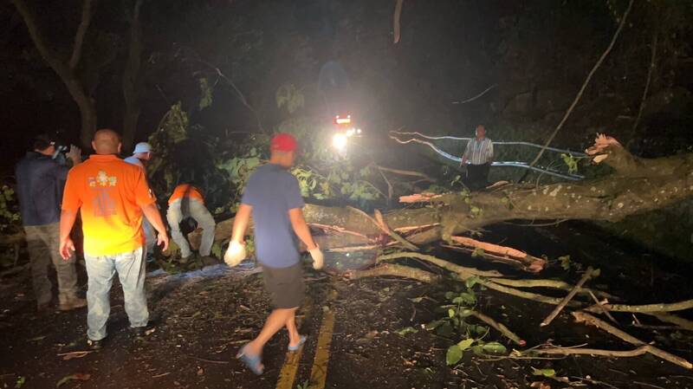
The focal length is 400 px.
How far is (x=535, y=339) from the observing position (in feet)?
12.4

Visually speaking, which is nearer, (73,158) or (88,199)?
(88,199)

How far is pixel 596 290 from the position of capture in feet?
14.8

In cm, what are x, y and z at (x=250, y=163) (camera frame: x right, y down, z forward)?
(-161, -53, 679)

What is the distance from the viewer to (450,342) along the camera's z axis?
3.71m

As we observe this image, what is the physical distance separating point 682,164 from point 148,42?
15.1m

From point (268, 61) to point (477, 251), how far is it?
1235cm

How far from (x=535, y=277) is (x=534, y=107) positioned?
9628mm

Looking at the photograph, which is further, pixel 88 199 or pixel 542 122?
pixel 542 122

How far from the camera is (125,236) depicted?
3465 mm

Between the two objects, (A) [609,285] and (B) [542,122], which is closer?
(A) [609,285]

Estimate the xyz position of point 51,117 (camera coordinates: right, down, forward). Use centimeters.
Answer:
(-1312, -343, 1794)

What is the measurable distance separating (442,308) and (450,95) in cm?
1496

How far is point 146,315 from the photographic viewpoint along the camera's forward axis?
3.87 meters

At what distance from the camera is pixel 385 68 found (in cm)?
2042

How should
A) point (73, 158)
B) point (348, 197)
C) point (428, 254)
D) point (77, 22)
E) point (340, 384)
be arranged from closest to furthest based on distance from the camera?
point (340, 384) → point (73, 158) → point (428, 254) → point (348, 197) → point (77, 22)

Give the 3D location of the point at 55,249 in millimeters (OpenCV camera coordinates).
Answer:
(-3098, 591, 4297)

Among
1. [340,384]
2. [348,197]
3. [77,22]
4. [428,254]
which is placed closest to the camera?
[340,384]

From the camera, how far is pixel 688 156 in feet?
15.5

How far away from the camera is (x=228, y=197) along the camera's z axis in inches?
276

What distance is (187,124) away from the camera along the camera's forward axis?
7.09m

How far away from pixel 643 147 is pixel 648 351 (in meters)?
5.45

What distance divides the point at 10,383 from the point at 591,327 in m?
5.10
